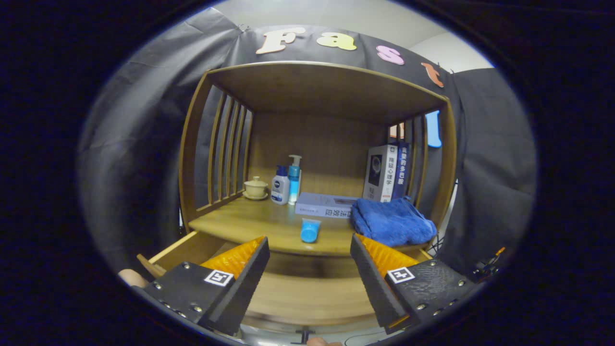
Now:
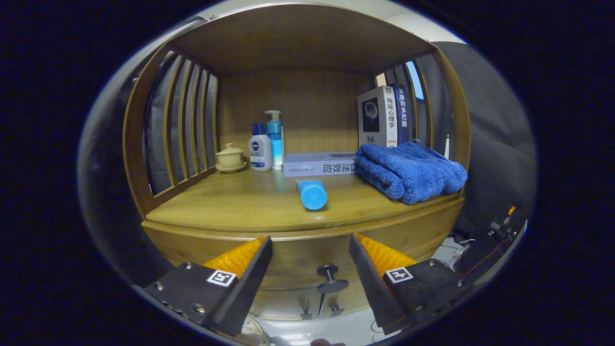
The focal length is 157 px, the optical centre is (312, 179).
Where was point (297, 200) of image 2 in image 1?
[298, 233]
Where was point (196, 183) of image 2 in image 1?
[226, 204]
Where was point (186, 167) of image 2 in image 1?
[221, 190]
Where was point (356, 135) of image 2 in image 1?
[362, 184]
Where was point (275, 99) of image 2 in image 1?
[299, 142]
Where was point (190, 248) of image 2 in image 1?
[218, 251]
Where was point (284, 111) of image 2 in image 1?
[304, 156]
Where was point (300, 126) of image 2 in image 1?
[316, 169]
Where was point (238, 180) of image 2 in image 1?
[259, 208]
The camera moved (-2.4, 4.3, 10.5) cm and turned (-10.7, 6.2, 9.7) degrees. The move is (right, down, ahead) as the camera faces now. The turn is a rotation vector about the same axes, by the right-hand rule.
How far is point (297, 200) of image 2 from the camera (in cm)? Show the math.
Match in image 1: (298, 233)
Lens distortion: too large to triangulate
Depth ~ 21.4 cm
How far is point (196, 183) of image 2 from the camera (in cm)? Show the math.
Match in image 1: (226, 204)
Lens distortion: too large to triangulate
Depth ~ 28.7 cm
